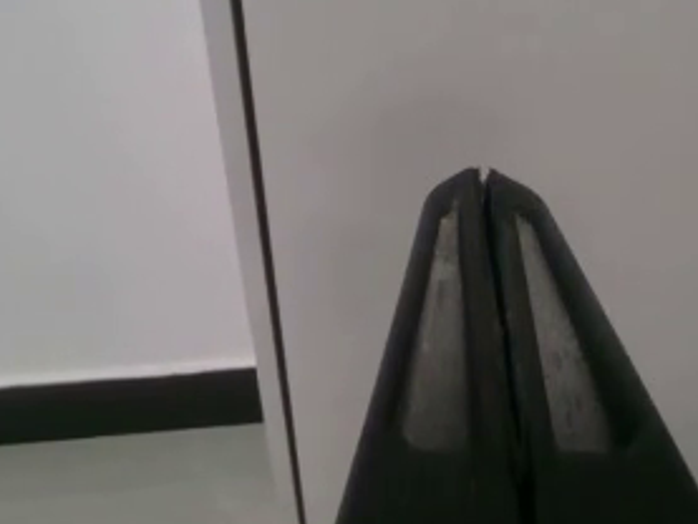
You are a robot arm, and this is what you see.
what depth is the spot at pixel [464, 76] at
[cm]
24.0 centimetres

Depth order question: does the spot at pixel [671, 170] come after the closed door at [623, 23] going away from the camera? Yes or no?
yes

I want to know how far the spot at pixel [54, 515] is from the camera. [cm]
66.2 centimetres

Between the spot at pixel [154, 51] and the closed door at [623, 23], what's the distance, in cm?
33.6 centimetres

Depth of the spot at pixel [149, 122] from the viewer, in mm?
532 millimetres

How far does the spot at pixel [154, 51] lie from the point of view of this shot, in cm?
50.1 centimetres

